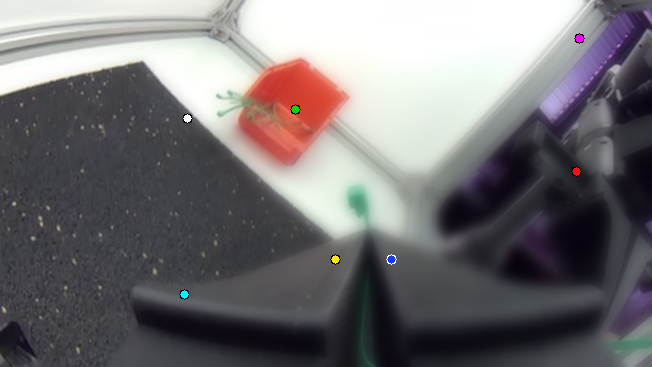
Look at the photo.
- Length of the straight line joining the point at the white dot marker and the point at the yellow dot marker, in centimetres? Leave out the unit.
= 49.0
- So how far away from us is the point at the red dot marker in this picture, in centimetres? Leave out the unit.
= 15.1
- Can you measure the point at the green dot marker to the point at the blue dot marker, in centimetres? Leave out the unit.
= 70.0
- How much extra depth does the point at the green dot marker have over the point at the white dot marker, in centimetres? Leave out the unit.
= 24.9
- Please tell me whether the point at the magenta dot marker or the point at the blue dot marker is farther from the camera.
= point at the magenta dot marker
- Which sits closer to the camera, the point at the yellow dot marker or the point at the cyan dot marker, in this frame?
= point at the cyan dot marker
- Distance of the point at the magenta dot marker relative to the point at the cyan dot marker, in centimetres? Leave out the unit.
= 87.7
